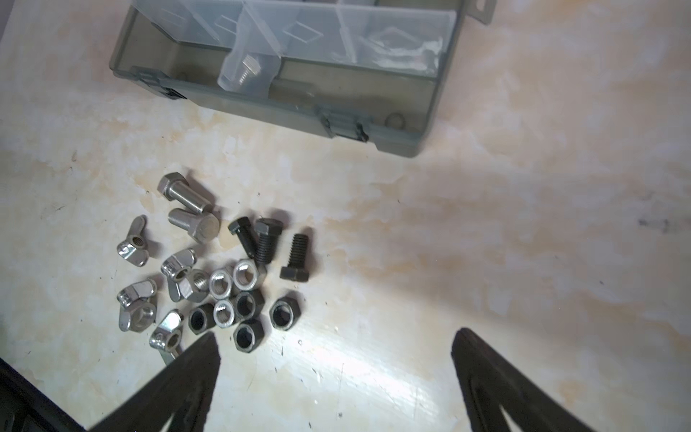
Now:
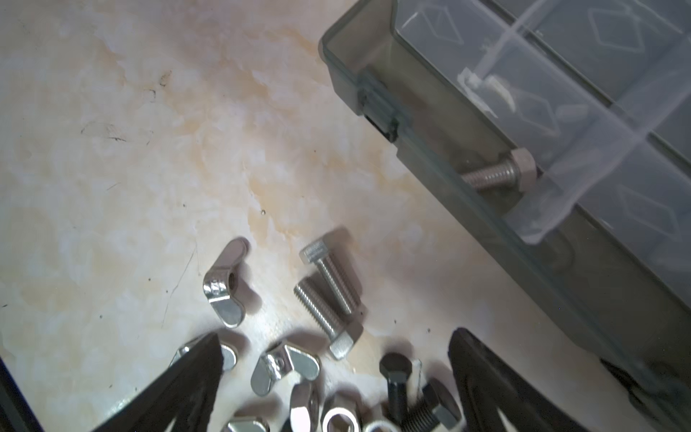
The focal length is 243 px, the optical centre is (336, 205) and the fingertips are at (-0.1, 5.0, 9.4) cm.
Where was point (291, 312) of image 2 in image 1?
[181, 239]
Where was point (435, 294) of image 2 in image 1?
[254, 170]
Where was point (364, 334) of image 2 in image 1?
[223, 223]
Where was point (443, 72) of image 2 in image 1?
[208, 43]
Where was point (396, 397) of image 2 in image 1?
[243, 240]
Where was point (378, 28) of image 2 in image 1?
[163, 45]
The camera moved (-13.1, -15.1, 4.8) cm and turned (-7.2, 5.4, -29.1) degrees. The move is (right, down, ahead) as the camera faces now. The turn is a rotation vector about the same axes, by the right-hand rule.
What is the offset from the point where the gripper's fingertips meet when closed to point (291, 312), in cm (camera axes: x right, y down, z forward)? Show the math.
Same point in image 1: (181, 239)
Lens distortion: small
Without the rotation = (181, 239) rotated by (7.2, -5.4, 29.1) degrees = (157, 119)
Disparity in y = 119 - 312 = -193 px
Pixels from centre = 119 - 205 = -86 px
Depth = (focal length * move down - pixels from centre * move ahead) / disparity = (243 * (-15.1) - (-86) * 4.8) / (-193) = (-3669.3 - (-412.8)) / (-193) = -3256.5 / (-193) = 16.9 cm
Right of the camera: about -3.1 cm
Down from the camera: about 7.0 cm
From the fingertips = (right, down, depth) - fingertips = (-3.1, 7.0, 16.9) - (-0.1, 5.0, 9.4) = (-3.0, 2.0, 7.5) cm
Is that point where the fingertips would close? no
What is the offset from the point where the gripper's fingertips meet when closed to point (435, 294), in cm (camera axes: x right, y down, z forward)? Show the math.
Same point in image 1: (254, 170)
Lens distortion: small
Without the rotation = (254, 170) rotated by (7.2, -5.4, 29.1) degrees = (263, 93)
Disparity in y = 93 - 294 = -201 px
Pixels from centre = 93 - 205 = -112 px
Depth = (focal length * move down - pixels from centre * move ahead) / disparity = (243 * (-15.1) - (-112) * 4.8) / (-201) = (-3669.3 - (-537.6)) / (-201) = -3131.7 / (-201) = 15.6 cm
Right of the camera: about 6.4 cm
Down from the camera: about 5.3 cm
From the fingertips = (right, down, depth) - fingertips = (6.4, 5.3, 15.6) - (-0.1, 5.0, 9.4) = (6.5, 0.3, 6.2) cm
Is that point where the fingertips would close? no
